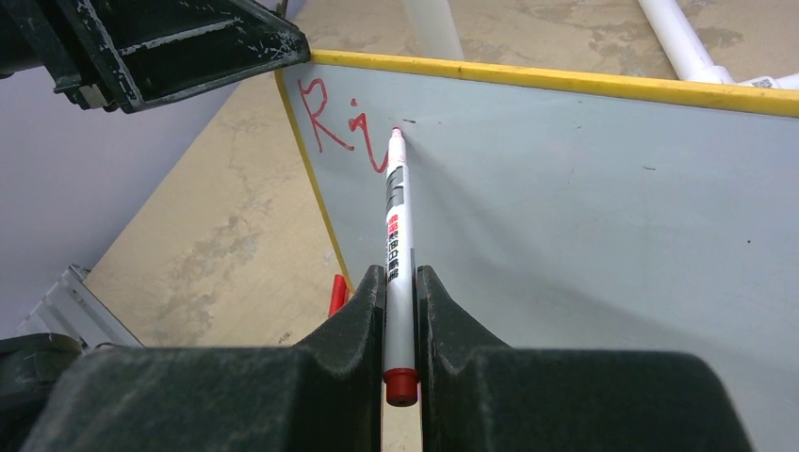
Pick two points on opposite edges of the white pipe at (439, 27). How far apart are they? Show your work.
Physical size ≈ 2.3 cm
Edges: (417, 35), (453, 24)
Size in pixels = sqrt((453 - 417)^2 + (35 - 24)^2) = 38 px
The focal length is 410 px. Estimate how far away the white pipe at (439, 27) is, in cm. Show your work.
Depth = focal length * physical size / size in pixels = 410 * 2.3 / 38 = 24.8 cm
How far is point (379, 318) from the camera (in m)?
0.105
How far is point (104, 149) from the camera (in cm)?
53.0
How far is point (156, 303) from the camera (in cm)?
47.2
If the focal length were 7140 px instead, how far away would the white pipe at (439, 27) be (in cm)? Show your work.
Depth = focal length * physical size / size in pixels = 7140 * 2.3 / 38 = 432.2 cm
